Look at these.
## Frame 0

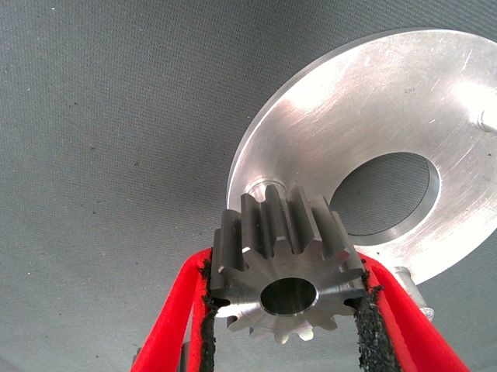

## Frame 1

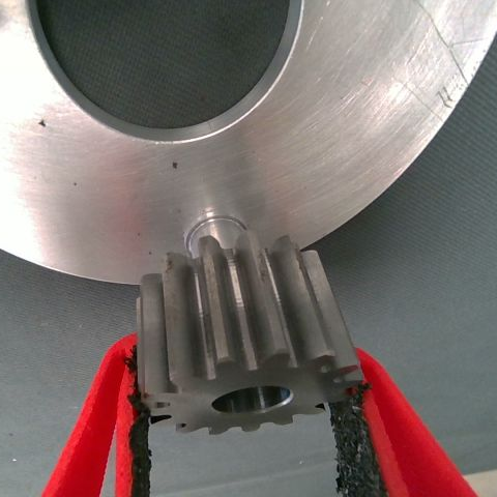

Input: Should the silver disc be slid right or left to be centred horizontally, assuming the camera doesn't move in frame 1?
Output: right
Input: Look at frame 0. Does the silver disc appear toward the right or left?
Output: right
